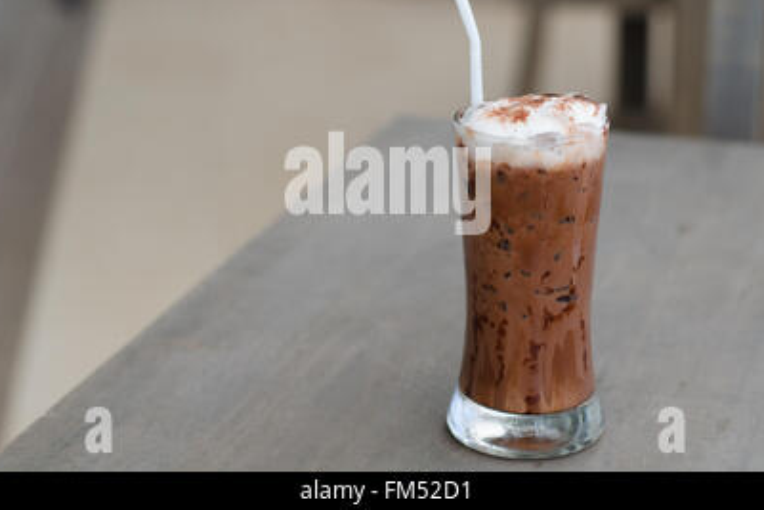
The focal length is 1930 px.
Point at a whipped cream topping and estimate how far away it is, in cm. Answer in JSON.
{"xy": [537, 128], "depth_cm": 89.4}
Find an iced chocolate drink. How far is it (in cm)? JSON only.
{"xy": [533, 279], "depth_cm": 92.1}
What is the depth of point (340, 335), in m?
1.077
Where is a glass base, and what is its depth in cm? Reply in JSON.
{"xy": [524, 428], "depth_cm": 94.1}
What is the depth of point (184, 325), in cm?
108.7
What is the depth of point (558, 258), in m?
0.919
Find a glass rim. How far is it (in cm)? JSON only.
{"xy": [531, 140], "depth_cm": 88.7}
